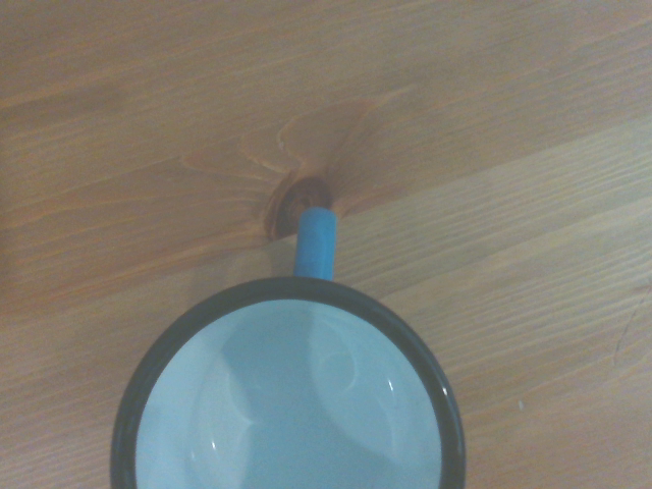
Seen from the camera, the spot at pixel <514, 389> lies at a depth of 0.24 metres.
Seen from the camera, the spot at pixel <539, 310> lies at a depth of 0.24 metres.
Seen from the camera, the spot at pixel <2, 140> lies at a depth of 0.25 metres.
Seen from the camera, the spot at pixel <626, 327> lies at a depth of 0.24 metres.
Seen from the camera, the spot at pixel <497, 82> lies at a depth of 0.25 metres.
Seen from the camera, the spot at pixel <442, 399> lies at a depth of 0.16 metres.
